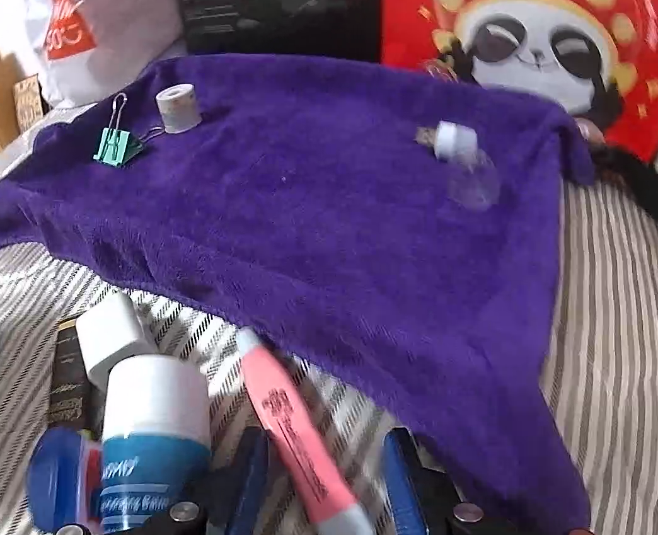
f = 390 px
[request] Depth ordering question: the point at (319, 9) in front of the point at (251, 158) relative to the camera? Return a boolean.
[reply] false
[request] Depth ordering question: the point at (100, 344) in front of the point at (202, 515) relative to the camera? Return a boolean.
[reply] false
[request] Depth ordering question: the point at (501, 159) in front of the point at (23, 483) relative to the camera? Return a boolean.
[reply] false
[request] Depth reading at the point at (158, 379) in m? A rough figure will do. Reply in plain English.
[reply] I'd say 0.10 m.
